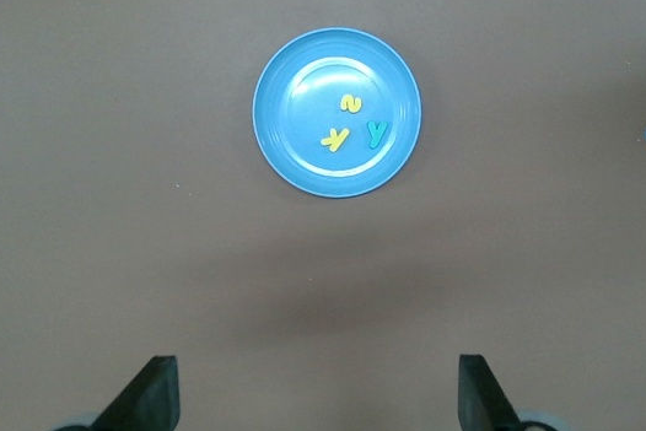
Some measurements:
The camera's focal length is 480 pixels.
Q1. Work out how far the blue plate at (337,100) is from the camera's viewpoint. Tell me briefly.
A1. It's about 0.573 meters away.

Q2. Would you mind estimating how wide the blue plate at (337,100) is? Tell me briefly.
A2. It's about 0.197 meters across.

